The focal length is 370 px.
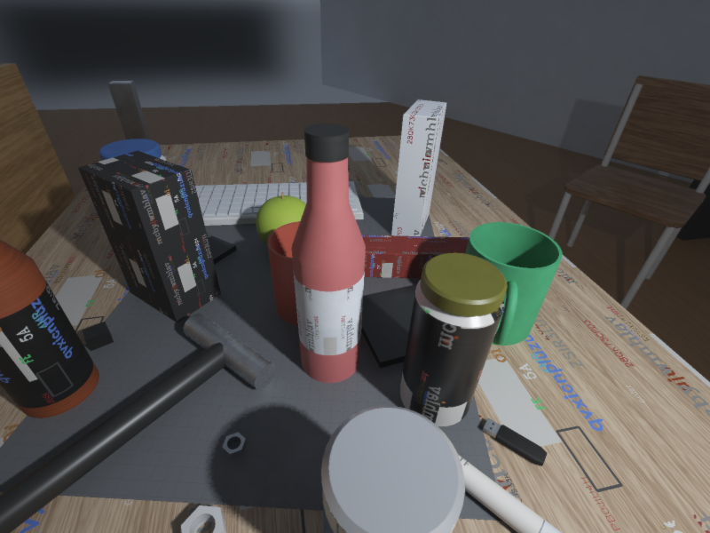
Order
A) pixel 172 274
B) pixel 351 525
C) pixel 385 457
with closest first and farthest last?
1. pixel 351 525
2. pixel 385 457
3. pixel 172 274

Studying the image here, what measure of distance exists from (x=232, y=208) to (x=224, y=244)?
98 millimetres

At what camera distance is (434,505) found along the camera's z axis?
178 millimetres

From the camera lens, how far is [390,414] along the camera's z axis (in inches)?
8.51

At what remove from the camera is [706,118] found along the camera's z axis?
58.74 inches

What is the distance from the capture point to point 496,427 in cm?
32.3

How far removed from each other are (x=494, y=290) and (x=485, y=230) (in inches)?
7.24

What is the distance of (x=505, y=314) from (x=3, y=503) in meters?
0.399

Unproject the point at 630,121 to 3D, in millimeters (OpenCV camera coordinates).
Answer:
(1230, -648, 1673)

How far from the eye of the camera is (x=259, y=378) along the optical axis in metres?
0.344

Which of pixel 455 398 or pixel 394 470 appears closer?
pixel 394 470

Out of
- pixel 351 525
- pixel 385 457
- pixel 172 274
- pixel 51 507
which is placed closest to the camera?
pixel 351 525

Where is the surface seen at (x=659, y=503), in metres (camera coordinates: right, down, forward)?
(0.231, 0.179, 0.284)

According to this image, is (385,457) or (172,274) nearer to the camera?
(385,457)

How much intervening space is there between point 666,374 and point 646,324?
152.2cm

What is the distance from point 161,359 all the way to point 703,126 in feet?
6.758

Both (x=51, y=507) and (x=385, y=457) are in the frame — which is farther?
(x=51, y=507)

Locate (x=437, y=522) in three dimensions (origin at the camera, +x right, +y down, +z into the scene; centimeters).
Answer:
(3.8, 11.8, 17.2)

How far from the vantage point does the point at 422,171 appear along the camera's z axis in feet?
1.686

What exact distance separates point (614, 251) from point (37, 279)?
2.419 meters

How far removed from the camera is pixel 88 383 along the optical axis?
1.123 ft

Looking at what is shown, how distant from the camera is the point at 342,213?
0.274 meters

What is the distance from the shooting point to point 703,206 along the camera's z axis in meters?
2.035
